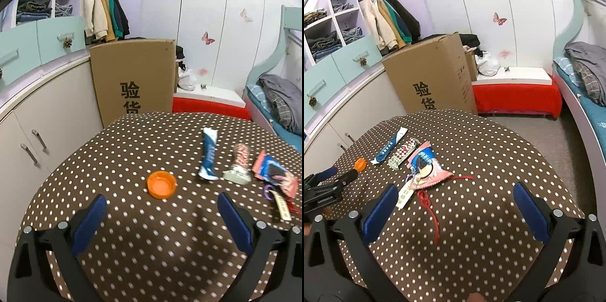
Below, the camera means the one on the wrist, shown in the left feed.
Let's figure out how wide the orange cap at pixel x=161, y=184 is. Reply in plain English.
The estimated width of the orange cap at pixel x=161, y=184 is 0.033 meters.

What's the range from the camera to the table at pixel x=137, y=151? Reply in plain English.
The image puts the table at pixel x=137, y=151 at a depth of 0.197 meters.

